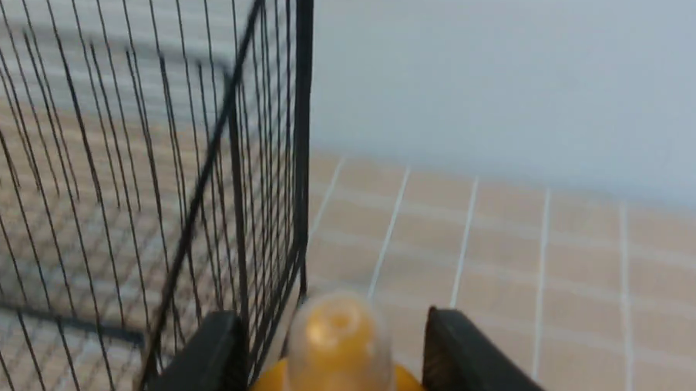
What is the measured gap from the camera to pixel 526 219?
485 millimetres

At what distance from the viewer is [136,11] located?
0.48 metres

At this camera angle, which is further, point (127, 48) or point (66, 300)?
point (127, 48)

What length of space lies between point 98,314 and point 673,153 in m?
0.39

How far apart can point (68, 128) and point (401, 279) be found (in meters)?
0.30

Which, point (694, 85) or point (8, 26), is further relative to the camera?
point (8, 26)

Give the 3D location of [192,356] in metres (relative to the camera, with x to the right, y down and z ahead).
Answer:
(-0.022, 0.022, 0.097)

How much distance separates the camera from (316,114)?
52.5cm

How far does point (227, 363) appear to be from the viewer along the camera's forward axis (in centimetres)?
9.7

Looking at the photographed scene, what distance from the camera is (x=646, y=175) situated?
499mm

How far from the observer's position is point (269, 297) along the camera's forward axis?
365mm

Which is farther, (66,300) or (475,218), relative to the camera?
(475,218)

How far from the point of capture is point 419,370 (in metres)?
0.39

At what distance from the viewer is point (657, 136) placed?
18.81 inches

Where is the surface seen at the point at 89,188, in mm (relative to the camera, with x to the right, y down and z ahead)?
(-186, -5, 496)

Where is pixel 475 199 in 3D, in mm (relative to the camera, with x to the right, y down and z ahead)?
(89, 3, 497)

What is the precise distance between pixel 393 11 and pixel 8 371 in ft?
1.04

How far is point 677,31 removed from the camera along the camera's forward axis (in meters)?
0.43

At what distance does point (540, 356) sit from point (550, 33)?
199 mm

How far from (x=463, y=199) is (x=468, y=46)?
10.7 centimetres

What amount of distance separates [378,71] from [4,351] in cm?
29.6
